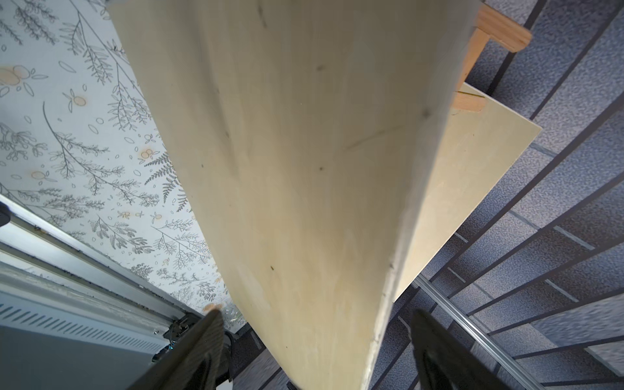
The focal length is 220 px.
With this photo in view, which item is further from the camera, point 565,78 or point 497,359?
point 497,359

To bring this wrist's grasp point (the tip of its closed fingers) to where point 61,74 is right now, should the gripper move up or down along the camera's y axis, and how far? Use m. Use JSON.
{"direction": "up", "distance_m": 0.154}

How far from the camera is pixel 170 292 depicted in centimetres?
46.9

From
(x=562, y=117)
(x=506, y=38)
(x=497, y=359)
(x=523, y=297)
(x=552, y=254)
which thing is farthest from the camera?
(x=497, y=359)

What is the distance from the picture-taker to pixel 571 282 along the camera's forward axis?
55.0 cm

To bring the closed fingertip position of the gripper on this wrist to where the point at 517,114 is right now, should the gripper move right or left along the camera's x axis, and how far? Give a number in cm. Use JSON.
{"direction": "right", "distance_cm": 36.1}

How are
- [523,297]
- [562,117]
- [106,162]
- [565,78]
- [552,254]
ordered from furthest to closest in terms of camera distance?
1. [523,297]
2. [552,254]
3. [562,117]
4. [565,78]
5. [106,162]

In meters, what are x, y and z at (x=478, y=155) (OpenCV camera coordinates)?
(0.314, -0.069, 0.422)

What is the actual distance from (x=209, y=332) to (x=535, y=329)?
101.8cm

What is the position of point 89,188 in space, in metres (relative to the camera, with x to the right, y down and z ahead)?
(-0.276, -0.006, 0.267)

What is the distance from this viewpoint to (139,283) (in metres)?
0.403

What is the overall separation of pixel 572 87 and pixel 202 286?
840 millimetres

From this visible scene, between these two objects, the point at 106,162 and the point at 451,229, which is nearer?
the point at 106,162

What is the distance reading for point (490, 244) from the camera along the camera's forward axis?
67.1 centimetres

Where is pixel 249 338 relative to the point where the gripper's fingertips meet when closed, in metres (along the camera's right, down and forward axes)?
(-0.266, 0.496, 0.785)

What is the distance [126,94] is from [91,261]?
245 millimetres

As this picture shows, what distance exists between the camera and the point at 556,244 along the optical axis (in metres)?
0.534

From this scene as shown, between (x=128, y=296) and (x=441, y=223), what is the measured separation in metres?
0.630

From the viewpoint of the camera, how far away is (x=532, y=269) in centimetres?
60.9

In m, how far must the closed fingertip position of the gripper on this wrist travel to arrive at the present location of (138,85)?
0.294

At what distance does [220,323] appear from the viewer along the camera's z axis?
0.314 feet

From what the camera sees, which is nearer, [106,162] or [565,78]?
[106,162]

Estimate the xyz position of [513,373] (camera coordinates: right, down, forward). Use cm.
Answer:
(72.5, 61.9, 80.1)

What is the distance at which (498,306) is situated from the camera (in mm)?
761

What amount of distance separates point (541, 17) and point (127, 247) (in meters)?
0.779

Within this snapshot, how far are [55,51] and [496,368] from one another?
4.318 feet

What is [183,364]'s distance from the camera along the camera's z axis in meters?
0.070
